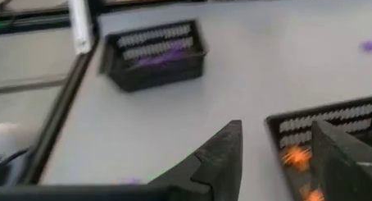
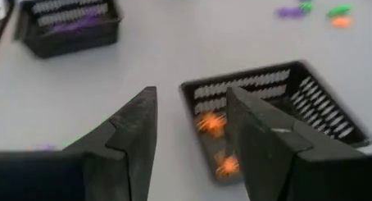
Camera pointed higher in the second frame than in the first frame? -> No
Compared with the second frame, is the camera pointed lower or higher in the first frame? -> Higher
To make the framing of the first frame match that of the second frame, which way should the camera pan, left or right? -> Right
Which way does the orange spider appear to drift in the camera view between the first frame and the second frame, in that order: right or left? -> Left
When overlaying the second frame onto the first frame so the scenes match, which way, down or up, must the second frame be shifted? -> Down
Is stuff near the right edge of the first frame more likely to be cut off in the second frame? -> No
